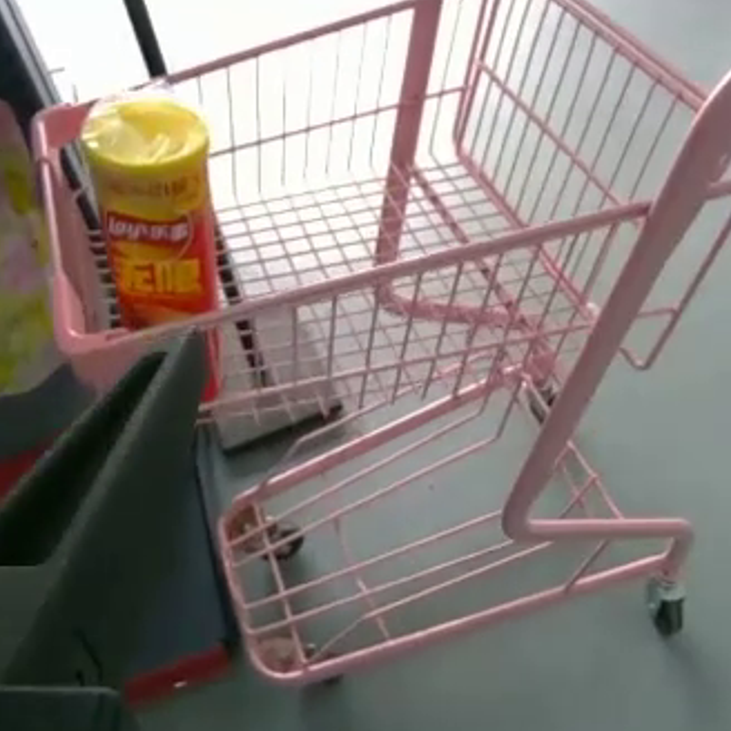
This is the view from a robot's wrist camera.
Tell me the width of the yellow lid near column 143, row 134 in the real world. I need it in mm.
64
